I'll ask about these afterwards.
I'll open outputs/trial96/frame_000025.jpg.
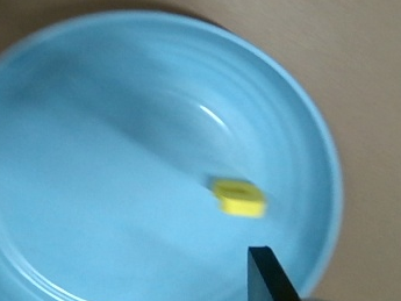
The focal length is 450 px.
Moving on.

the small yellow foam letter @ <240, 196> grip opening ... 1 in
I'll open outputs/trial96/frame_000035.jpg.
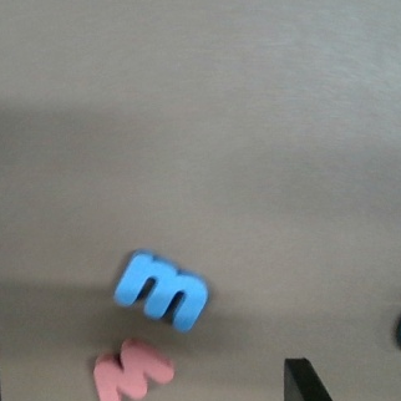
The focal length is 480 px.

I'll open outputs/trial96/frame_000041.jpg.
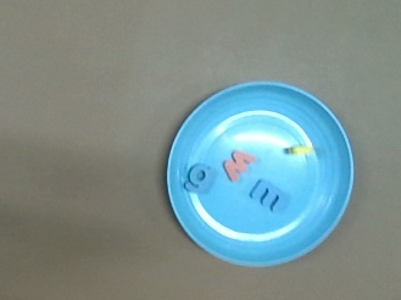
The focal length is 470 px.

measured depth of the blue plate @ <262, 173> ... 21 in
